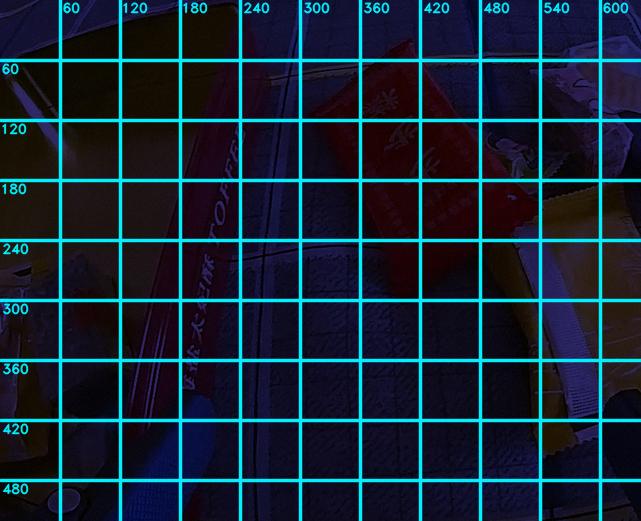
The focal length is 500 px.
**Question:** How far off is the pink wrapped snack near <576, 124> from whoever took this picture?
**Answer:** 0.170 m.

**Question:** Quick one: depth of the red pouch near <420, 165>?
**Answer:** 0.187 m.

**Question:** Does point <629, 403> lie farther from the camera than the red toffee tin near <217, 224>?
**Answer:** Nope.

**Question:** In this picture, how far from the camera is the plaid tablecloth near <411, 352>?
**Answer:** 0.175 m.

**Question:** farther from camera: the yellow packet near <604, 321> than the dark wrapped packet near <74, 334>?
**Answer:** Nope.

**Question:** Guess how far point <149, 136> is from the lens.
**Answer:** 0.258 m.

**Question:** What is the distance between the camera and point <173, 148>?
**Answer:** 0.250 m.

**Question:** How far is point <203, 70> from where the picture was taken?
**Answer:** 0.264 m.

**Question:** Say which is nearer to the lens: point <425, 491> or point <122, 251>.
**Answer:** Point <425, 491>.

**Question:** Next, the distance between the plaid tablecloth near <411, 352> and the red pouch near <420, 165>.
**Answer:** 0.072 m.

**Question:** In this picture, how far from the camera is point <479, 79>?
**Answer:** 0.230 m.

